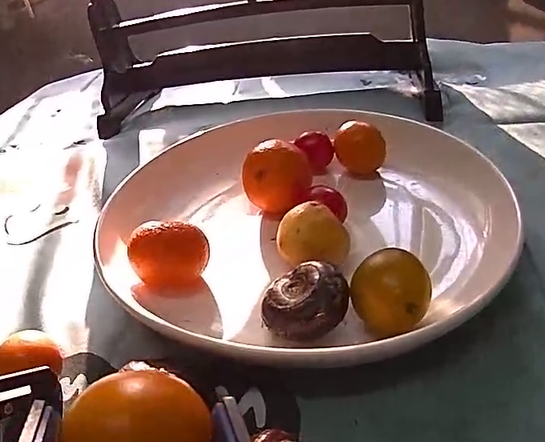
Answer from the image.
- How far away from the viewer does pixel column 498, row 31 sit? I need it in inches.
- around 39in
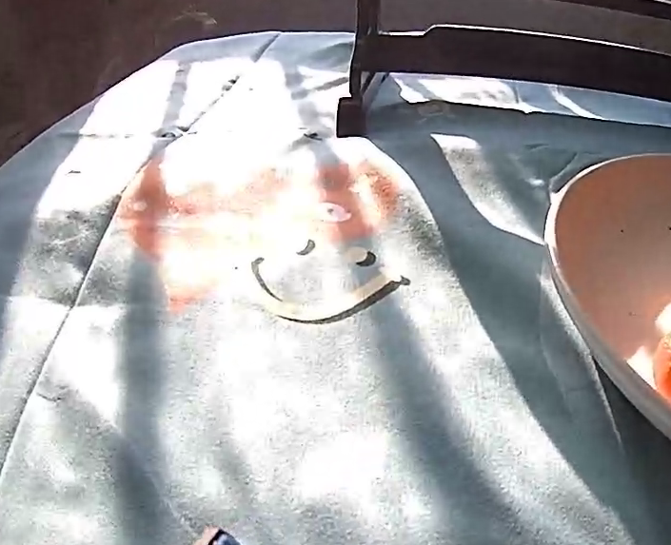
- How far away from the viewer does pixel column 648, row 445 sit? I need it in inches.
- around 7in
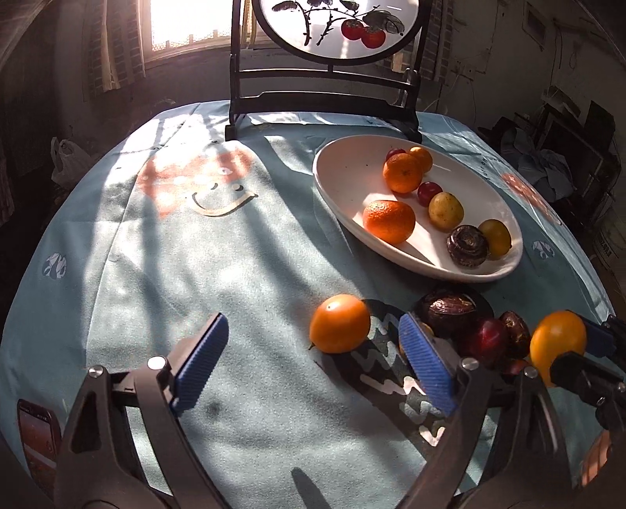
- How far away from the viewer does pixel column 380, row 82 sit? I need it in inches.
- around 14in
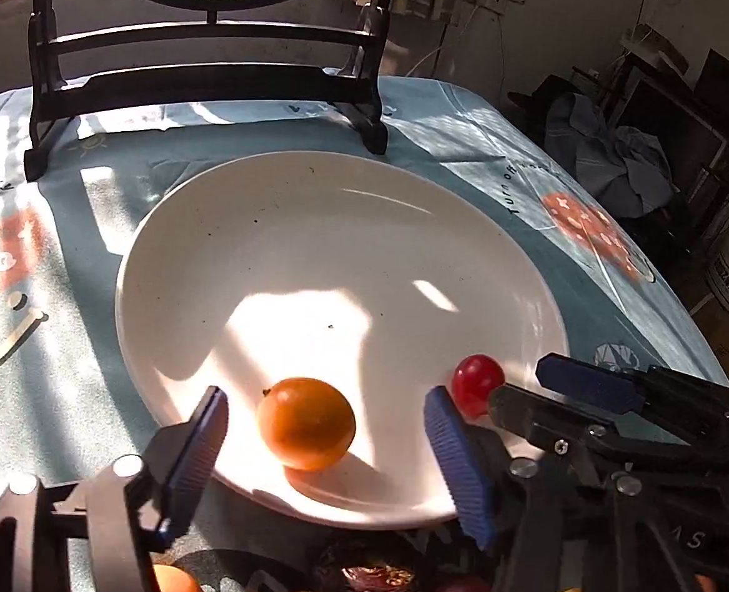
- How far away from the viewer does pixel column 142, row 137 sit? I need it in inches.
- around 12in
